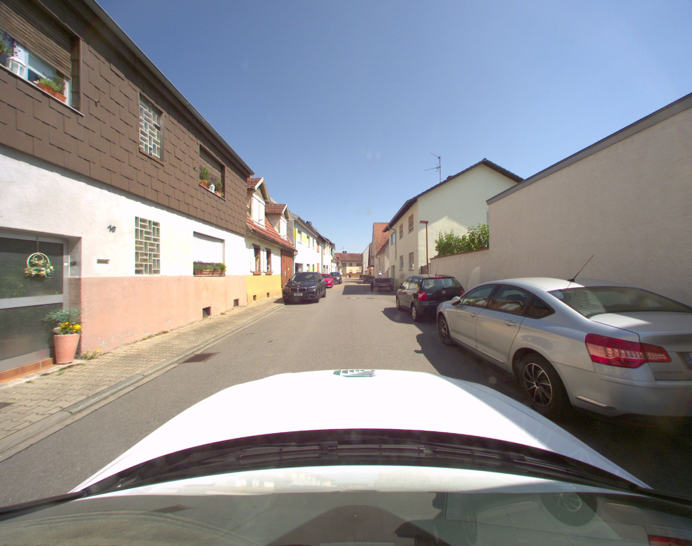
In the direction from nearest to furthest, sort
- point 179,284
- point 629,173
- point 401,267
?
point 629,173 → point 179,284 → point 401,267

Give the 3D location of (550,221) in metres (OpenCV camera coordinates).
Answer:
(4.73, -1.16, 6.14)

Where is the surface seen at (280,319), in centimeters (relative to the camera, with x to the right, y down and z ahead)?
(-235, 158, 860)

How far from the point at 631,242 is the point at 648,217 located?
1.45ft

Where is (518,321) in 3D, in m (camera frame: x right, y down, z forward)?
(2.05, 0.61, 3.17)

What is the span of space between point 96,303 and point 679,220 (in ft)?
31.1

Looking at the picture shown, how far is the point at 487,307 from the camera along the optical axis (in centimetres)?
403

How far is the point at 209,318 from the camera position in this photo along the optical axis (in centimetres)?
843

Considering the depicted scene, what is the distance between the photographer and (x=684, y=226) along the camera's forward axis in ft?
12.1

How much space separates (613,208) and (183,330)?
9.75 metres

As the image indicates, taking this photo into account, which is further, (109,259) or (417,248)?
(417,248)

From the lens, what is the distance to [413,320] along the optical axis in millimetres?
8266

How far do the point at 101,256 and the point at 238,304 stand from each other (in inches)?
248

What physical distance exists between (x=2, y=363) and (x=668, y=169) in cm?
992

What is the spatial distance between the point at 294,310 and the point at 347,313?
96.6 inches

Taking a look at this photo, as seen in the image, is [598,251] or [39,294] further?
[598,251]

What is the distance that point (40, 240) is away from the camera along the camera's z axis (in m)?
4.00

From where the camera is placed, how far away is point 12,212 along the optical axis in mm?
3512

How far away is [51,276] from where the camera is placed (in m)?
4.14

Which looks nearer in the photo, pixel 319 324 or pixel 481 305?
pixel 481 305

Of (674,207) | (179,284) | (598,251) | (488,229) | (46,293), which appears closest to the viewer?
(674,207)

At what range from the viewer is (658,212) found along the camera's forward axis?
4.01 meters

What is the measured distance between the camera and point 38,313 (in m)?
4.05
